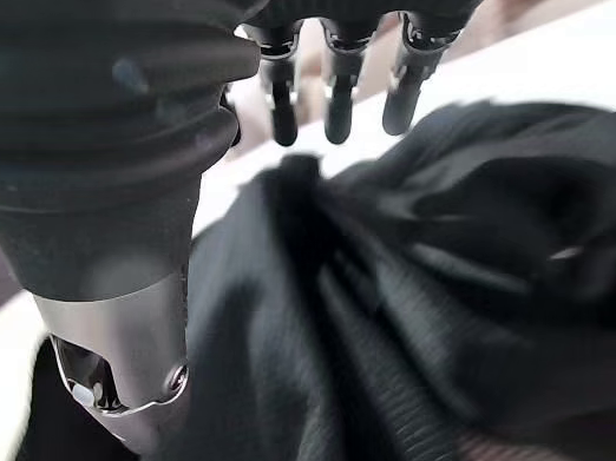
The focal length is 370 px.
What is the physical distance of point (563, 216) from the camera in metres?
0.153

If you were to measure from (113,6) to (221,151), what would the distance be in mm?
31

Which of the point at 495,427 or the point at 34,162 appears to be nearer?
the point at 34,162

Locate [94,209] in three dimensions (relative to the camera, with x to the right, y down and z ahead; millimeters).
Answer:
(-39, -4, 66)

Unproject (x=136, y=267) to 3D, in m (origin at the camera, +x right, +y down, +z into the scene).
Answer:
(-0.037, 0.008, 0.078)

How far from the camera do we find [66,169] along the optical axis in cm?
5.8

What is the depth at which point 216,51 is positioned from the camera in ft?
0.202

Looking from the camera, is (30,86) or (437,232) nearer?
(30,86)

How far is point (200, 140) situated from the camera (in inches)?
2.67

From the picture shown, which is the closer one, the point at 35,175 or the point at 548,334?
the point at 35,175

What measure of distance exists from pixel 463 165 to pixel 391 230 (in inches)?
1.95

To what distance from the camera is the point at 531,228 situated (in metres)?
0.150

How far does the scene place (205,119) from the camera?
68 millimetres

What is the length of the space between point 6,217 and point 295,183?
0.124 meters

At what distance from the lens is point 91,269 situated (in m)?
0.075

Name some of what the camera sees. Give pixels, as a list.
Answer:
- dark cloth [454,322]

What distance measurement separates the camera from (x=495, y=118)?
205mm

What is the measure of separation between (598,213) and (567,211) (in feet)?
0.033
